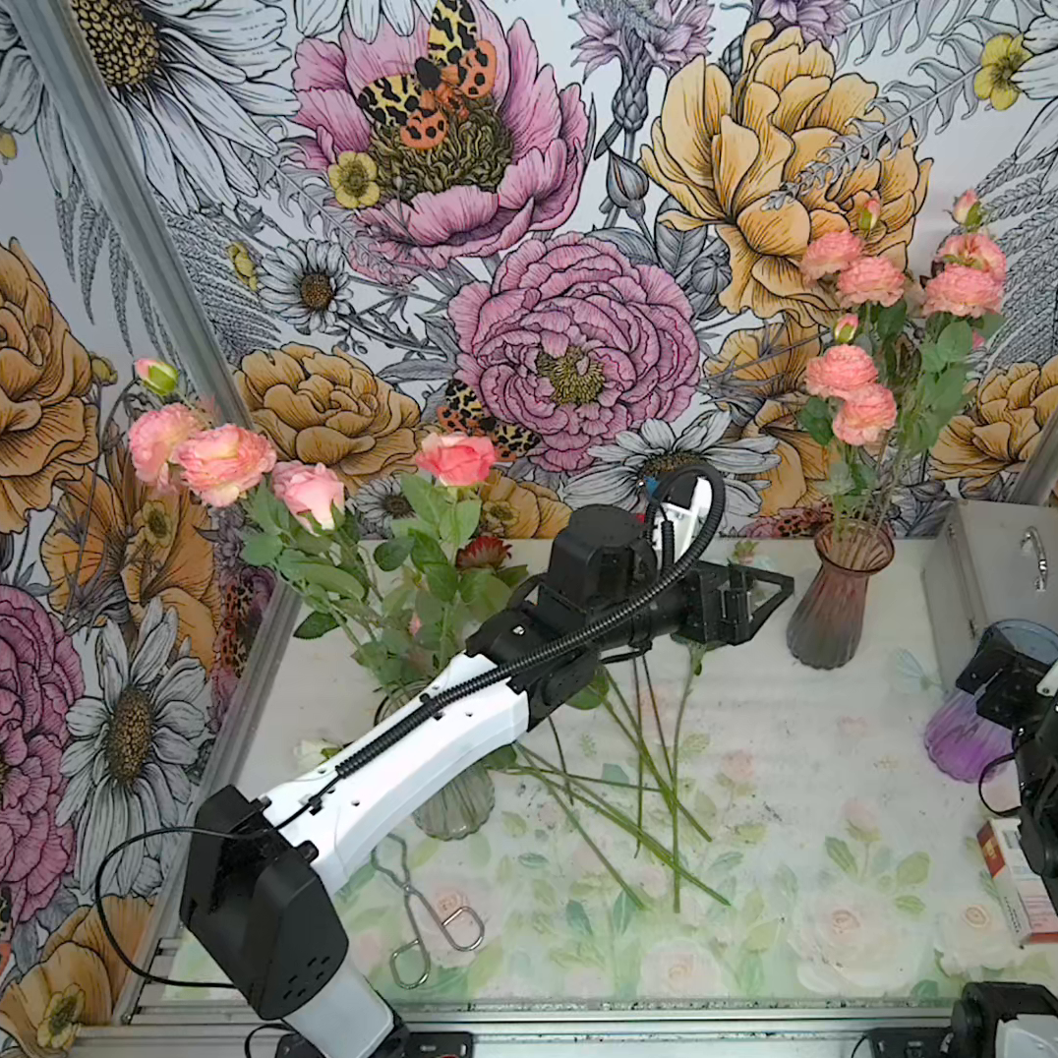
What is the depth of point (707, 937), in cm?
84.1
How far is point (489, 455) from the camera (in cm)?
73.8
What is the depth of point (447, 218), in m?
0.886
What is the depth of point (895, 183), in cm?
86.1
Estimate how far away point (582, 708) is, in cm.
103.8
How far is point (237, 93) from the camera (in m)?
0.789
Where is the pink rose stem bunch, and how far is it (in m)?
(290, 511), 0.665 m
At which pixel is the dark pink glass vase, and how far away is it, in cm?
(820, 628), 102.6 cm
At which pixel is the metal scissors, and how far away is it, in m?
(409, 968), 0.825 m
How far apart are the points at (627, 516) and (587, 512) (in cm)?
3.2
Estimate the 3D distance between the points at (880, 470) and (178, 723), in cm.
105.9
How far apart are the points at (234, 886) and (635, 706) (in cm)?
62.1
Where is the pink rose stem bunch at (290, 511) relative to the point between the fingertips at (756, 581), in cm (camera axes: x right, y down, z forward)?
-42.4, -6.0, -4.9
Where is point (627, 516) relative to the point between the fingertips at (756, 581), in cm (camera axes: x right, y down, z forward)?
-12.5, -4.5, -13.2
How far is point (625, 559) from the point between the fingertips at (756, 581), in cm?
19.3
